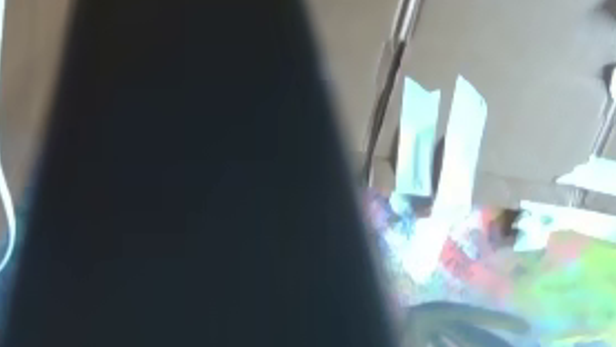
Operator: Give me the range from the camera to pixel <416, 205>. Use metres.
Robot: 1.133 metres
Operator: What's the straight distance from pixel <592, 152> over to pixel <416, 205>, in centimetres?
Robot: 25.7 centimetres
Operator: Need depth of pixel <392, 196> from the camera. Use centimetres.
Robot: 112.0 centimetres
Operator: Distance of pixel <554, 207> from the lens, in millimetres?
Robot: 1160 millimetres
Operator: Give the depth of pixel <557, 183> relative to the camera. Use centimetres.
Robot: 113.9 centimetres
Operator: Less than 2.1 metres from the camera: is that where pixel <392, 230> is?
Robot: yes
